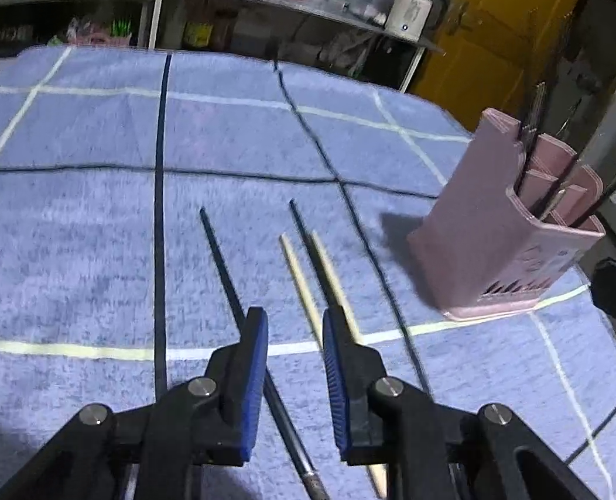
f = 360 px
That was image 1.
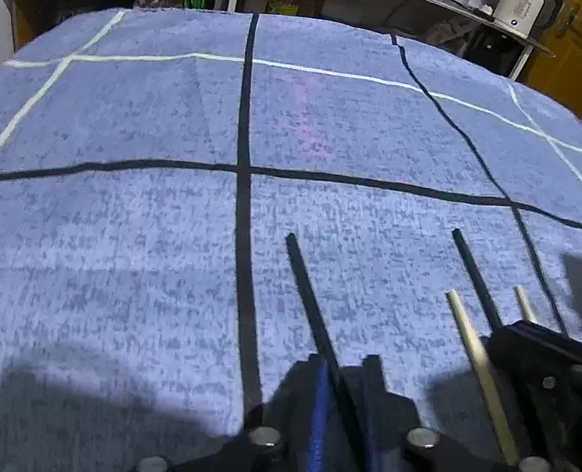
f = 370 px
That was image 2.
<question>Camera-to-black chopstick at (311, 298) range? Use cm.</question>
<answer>about 14.1 cm</answer>
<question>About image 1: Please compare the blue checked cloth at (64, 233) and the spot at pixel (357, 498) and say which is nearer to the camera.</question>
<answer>the spot at pixel (357, 498)</answer>
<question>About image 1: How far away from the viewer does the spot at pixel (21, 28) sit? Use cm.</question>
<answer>about 77.2 cm</answer>
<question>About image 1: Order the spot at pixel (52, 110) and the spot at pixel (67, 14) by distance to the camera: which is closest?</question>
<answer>the spot at pixel (52, 110)</answer>
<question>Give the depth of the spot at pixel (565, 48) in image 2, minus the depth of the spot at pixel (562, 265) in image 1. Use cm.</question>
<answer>74.1 cm</answer>
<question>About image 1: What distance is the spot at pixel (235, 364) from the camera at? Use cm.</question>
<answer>about 9.1 cm</answer>
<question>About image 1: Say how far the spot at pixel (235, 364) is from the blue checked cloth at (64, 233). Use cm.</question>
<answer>about 18.9 cm</answer>
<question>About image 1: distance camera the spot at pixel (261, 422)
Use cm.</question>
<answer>about 17.7 cm</answer>
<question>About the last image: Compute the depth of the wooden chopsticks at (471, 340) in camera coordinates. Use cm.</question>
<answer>about 13.7 cm</answer>
